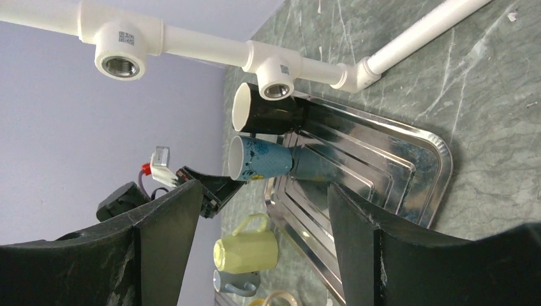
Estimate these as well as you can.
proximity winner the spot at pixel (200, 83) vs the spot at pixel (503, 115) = the spot at pixel (503, 115)
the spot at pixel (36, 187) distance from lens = 67.4 centimetres
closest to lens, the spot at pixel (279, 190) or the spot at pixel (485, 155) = the spot at pixel (485, 155)
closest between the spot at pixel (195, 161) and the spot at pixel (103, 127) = the spot at pixel (103, 127)
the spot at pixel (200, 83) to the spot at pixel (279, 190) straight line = 52.7 centimetres
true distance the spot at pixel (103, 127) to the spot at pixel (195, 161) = 27.0 centimetres
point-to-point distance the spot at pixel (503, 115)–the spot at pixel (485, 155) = 3.8 centimetres
